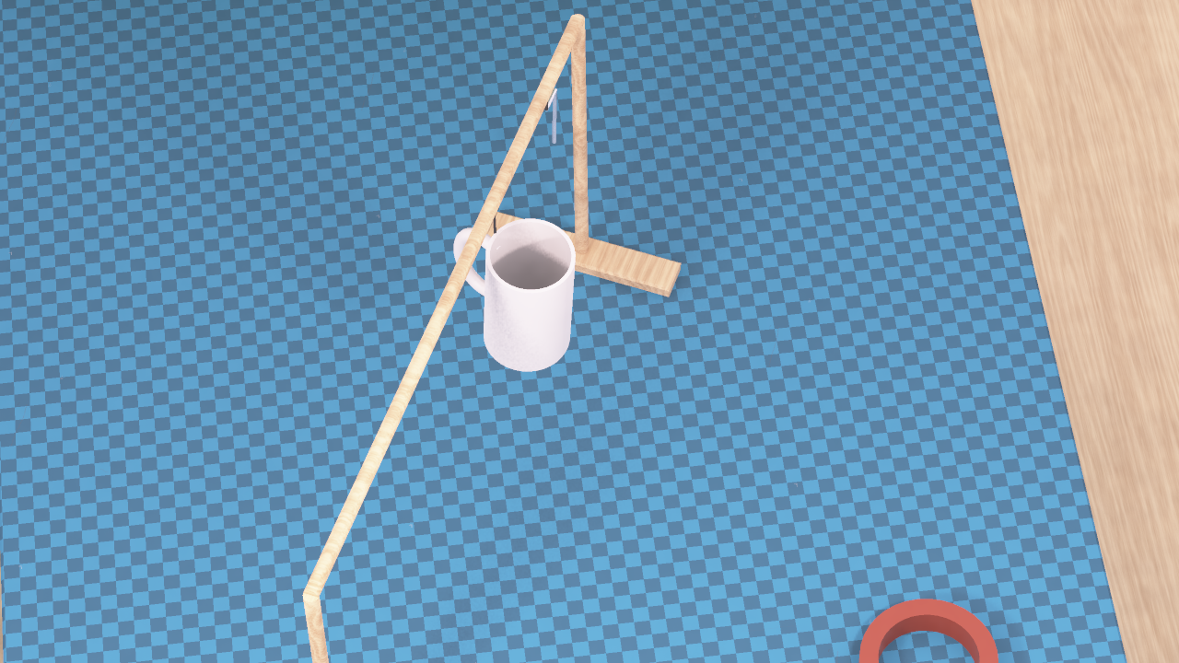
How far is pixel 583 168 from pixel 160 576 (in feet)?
1.505

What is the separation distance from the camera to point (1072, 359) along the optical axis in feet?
12.100

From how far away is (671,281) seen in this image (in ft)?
9.423

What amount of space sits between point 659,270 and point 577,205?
0.310 ft

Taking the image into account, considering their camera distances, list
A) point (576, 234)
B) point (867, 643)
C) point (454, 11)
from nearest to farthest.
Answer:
point (867, 643), point (576, 234), point (454, 11)

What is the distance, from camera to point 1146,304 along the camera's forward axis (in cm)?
372.7

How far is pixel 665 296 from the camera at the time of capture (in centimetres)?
287.5

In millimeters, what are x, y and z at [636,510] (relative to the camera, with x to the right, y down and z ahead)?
(37, 139, 2761)

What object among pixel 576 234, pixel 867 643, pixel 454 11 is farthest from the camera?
pixel 454 11

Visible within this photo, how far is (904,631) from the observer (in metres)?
2.691

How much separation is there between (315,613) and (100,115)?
751mm

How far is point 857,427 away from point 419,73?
509mm

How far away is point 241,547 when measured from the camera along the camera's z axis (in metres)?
2.745

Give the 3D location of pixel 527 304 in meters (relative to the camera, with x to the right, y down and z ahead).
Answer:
(-0.045, -0.020, 2.572)

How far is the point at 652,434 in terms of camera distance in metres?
2.801

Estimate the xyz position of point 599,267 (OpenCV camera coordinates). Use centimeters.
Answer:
(0.8, -5.2, 288.0)

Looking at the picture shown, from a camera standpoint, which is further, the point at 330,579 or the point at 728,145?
the point at 728,145

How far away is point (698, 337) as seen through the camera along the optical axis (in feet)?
9.364

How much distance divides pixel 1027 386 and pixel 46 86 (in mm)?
868

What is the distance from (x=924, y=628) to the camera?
8.838 feet

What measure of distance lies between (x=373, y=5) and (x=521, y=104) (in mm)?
170

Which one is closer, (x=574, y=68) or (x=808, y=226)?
(x=574, y=68)
